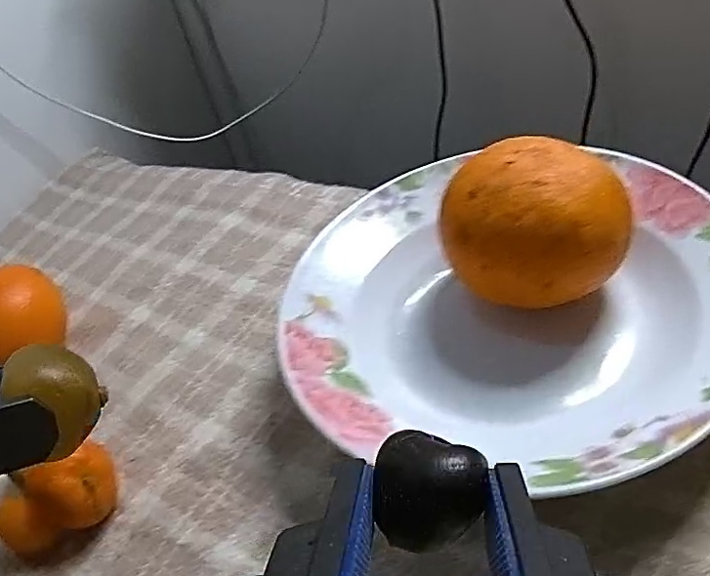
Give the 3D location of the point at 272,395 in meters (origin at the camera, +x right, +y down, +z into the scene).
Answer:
(-0.033, 0.043, 0.237)

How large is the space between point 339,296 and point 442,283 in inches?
1.78

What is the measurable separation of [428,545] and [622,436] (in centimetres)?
7.7

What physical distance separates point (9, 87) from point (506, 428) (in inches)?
18.92

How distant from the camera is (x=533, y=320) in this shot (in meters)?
0.22

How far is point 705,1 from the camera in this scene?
0.27m

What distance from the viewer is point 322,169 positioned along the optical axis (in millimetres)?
575

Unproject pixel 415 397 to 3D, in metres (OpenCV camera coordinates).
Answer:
(0.021, 0.038, 0.206)

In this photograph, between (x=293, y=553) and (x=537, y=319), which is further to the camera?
(x=537, y=319)

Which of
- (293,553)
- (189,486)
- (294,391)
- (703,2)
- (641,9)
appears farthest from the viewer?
(641,9)

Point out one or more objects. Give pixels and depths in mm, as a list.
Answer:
- small dark fruit (429, 503): 107 mm
- orange (536, 220): 187 mm

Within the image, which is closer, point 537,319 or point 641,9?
point 537,319

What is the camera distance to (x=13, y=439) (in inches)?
5.26

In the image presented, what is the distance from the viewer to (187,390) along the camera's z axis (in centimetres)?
25.3

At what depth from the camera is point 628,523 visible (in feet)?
0.52

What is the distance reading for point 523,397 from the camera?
19.7 cm

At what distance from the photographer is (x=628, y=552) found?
15.1 cm

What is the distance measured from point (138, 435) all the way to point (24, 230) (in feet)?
0.93
